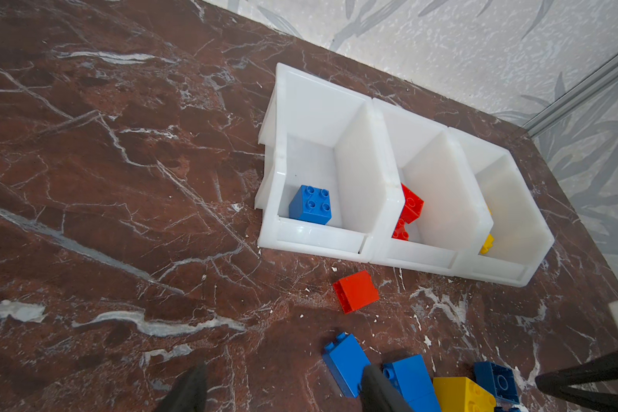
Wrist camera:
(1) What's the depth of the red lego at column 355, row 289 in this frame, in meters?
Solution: About 0.268 m
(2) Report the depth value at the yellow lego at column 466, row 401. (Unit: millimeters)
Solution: About 230 mm
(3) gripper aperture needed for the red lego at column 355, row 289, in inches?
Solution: About 1.6 in
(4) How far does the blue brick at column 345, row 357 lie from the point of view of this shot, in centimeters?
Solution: About 23.4 cm
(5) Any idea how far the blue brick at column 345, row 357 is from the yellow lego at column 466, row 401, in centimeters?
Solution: About 11.2 cm
